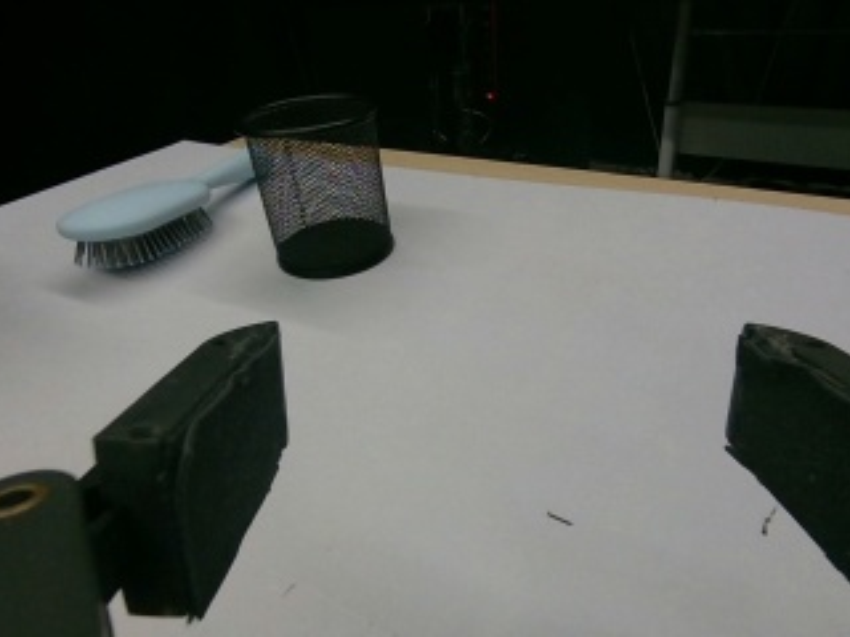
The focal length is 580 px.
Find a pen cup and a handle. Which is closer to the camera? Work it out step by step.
Pen cup: pixel (309, 134), depth ~ 32.9 cm
Handle: pixel (232, 171), depth ~ 53.5 cm
Compare the depths: 32.9 < 53.5
Answer: pen cup
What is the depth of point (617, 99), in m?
1.753
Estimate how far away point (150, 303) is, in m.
0.373
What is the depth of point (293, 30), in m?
1.586
